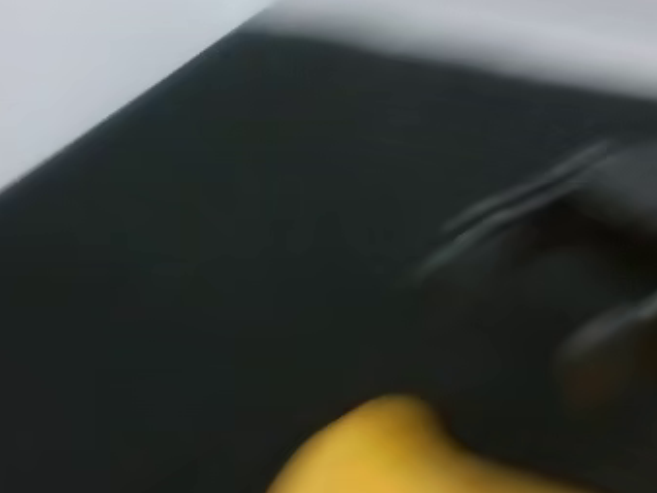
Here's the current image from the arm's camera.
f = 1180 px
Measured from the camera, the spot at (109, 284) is 25 inches away.
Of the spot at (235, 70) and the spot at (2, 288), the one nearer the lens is the spot at (2, 288).
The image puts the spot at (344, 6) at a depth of 41 inches.
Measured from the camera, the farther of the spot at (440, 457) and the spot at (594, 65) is the spot at (594, 65).
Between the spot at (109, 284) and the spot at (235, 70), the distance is 15 inches.
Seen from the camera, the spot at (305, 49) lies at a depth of 40 inches.
